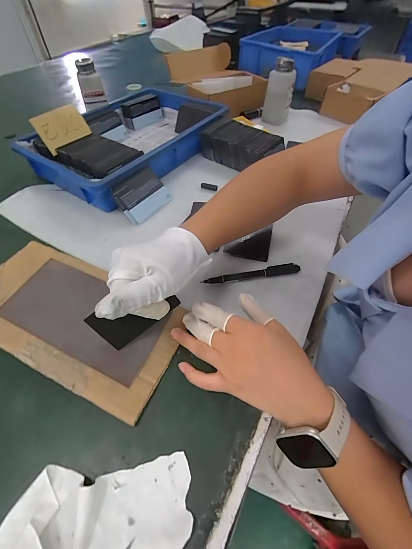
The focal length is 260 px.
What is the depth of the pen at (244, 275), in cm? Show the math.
Edge pixels: (201, 282), (300, 268)
Physical span parallel to the image plane ≈ 13.3 cm
Apparent span = √((300 − 201)² + (282 − 268)²) = 100 px
Distance from the camera = focal length × physical span ÷ apparent span = 260 × 13.3 ÷ 100 = 34.6 cm
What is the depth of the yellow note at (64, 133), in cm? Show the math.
Edge pixels: (40, 139), (81, 114)
Physical span parallel to the image plane ≈ 8.7 cm
Apparent span = √((81 − 40)² + (139 − 114)²) = 48 px
Distance from the camera = focal length × physical span ÷ apparent span = 260 × 8.7 ÷ 48 = 47.1 cm
